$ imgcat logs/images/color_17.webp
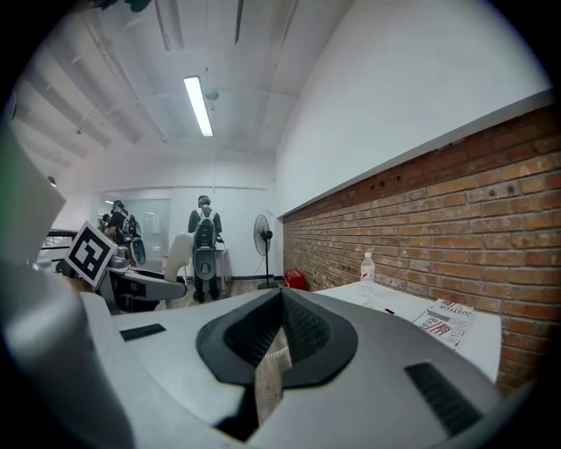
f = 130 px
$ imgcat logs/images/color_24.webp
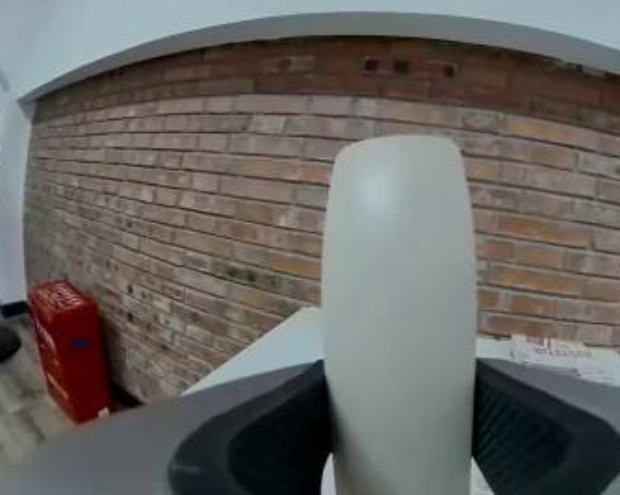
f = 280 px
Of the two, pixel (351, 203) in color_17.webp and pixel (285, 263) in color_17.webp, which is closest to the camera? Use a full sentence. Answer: Between pixel (351, 203) in color_17.webp and pixel (285, 263) in color_17.webp, the one closer to the camera is pixel (351, 203) in color_17.webp.
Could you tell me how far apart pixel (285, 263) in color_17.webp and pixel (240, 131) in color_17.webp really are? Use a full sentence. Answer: The straight-line distance between pixel (285, 263) in color_17.webp and pixel (240, 131) in color_17.webp is 3.04 m.
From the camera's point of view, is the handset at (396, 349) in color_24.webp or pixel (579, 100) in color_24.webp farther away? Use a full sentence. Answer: Measured from the camera, the farther of pixel (579, 100) in color_24.webp and the handset at (396, 349) in color_24.webp is pixel (579, 100) in color_24.webp.
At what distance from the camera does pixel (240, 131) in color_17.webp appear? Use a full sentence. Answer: Pixel (240, 131) in color_17.webp sits 2.46 m from the camera.
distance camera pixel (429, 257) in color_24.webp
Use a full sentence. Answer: The distance from the camera to pixel (429, 257) in color_24.webp is 0.09 m.
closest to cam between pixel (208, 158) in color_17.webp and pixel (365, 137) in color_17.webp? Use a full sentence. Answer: When pixel (208, 158) in color_17.webp and pixel (365, 137) in color_17.webp are compared by distance to the camera, the closer is pixel (365, 137) in color_17.webp.
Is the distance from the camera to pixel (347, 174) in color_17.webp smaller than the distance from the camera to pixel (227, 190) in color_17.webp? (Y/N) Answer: Y
